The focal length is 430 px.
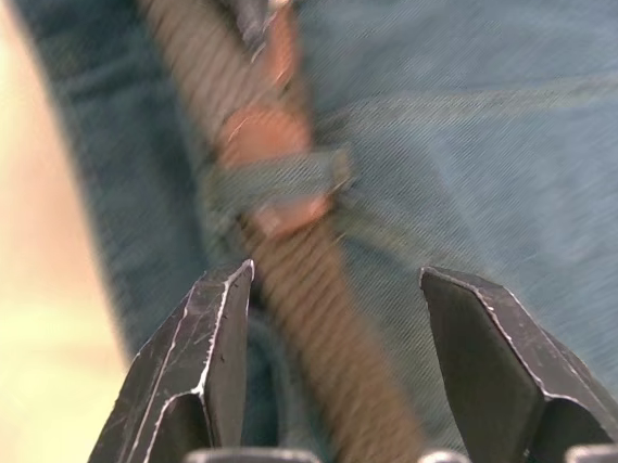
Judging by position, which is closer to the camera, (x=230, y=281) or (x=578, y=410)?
(x=578, y=410)

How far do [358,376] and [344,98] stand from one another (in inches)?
3.92

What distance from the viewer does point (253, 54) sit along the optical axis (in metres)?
0.12

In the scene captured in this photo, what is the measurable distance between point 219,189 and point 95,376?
57mm

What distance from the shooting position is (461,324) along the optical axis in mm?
81

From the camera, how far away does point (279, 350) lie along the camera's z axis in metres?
0.11

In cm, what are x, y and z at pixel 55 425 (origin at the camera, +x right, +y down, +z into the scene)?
(-6.1, 4.7, 10.2)

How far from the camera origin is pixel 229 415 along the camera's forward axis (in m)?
0.07

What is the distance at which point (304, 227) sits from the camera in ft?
0.35

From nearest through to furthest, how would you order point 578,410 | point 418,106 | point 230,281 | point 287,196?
point 578,410
point 230,281
point 287,196
point 418,106

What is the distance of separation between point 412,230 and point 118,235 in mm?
96

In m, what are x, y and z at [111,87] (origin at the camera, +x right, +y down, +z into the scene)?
(-0.059, -0.043, 0.125)

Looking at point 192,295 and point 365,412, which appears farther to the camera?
point 365,412

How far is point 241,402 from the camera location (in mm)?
78

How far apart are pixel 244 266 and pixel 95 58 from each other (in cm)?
8.5

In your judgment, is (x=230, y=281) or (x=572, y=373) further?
(x=230, y=281)

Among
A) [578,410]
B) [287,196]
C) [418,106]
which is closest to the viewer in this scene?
[578,410]

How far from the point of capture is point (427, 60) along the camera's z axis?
16.9cm

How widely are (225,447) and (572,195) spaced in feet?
0.57

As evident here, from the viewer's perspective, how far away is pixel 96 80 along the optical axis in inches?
4.92

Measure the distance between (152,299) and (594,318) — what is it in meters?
0.16

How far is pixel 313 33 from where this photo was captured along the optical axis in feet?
0.51

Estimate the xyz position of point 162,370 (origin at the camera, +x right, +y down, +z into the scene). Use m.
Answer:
(-0.021, 0.020, 0.062)
